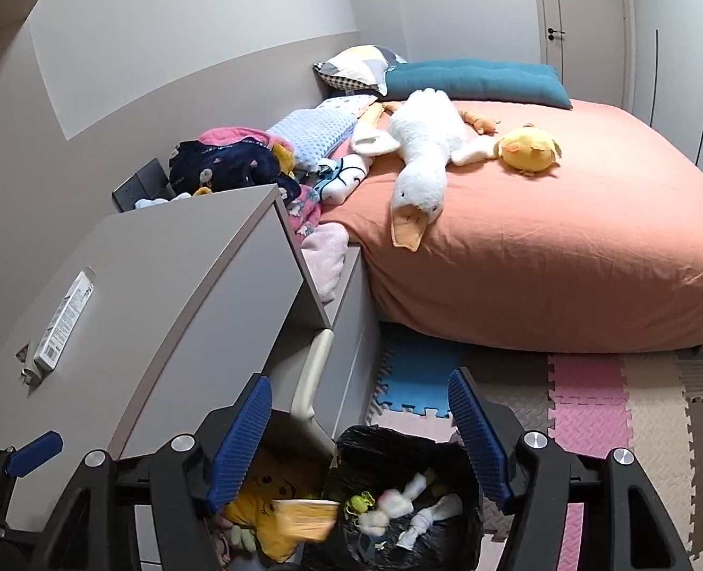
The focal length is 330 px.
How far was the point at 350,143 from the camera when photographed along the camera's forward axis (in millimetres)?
1016

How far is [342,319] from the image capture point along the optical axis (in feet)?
2.380

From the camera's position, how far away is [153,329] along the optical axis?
276 mm

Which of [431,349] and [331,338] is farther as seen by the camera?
[431,349]

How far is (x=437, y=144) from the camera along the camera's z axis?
34.62 inches

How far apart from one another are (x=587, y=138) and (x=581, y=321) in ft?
2.768

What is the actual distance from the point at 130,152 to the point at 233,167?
31.0cm

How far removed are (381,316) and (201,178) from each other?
2.141 ft

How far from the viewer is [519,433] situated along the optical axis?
77mm

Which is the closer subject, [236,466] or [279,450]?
[236,466]

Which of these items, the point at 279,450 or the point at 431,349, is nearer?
the point at 279,450

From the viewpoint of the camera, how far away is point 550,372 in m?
0.864

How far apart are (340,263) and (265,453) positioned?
21.31 inches

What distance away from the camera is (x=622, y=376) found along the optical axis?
765mm

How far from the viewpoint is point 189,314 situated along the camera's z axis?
296mm

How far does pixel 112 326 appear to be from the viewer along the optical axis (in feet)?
0.968

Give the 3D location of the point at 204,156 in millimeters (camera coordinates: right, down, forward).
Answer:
(-350, -308, 677)

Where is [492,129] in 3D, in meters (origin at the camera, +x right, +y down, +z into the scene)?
(0.552, -0.622, 1.104)

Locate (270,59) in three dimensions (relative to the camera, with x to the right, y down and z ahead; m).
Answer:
(-0.355, -0.984, 1.139)

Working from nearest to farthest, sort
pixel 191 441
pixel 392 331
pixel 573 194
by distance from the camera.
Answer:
1. pixel 191 441
2. pixel 573 194
3. pixel 392 331

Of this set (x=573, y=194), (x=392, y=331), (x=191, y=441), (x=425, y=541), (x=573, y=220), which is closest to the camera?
(x=191, y=441)

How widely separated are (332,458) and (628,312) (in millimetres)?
898

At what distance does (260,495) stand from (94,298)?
64.0 centimetres
